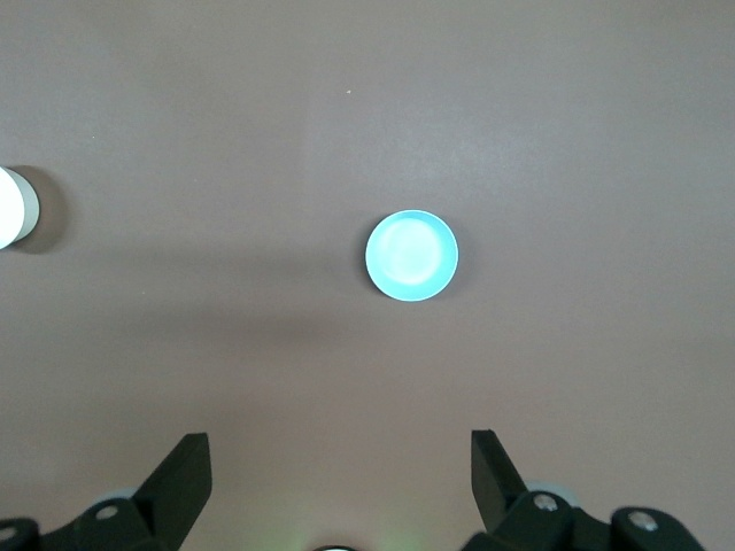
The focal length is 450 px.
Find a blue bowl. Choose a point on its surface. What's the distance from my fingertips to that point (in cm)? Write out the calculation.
Where the fingertips would meet: pixel (341, 439), depth ≈ 16.4 cm
Blue bowl: pixel (412, 254), depth ≈ 61.0 cm
Forward = object depth − fingertip depth = 61.0 − 16.4 = 44.6 cm
Right of the fingertips ≈ 6.9 cm
Down from the fingertips ≈ -9.1 cm
Distance = √(forward² + right² + down²) = √(44.6² + 6.9² + (-9.1)²) = 46.0 cm
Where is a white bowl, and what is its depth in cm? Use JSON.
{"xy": [12, 208], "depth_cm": 55.8}
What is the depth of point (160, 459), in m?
0.672
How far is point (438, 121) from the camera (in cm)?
58.5
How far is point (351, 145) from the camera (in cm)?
59.1
